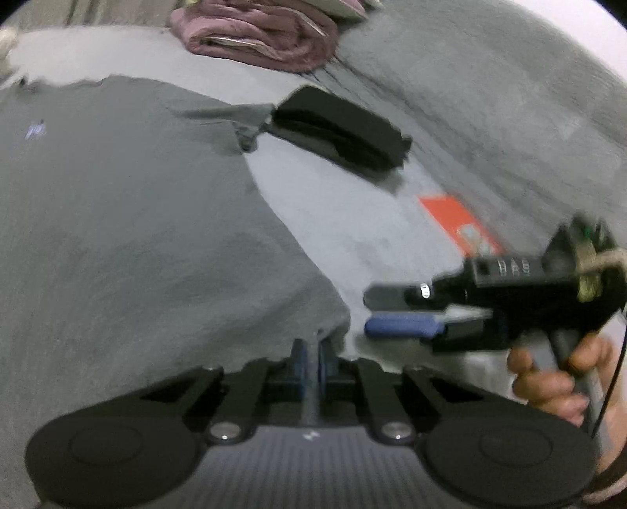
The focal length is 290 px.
<question>How far from the bed at (352, 219) is the grey shirt at (117, 234)?</question>
<answer>246 millimetres</answer>
<question>Checking: how far is the spot at pixel (377, 235) from the folded black garment at (341, 129)?</question>
<answer>174 millimetres</answer>
<question>I want to know how far the spot at pixel (249, 110) is from the camera.</question>
<answer>361 millimetres</answer>
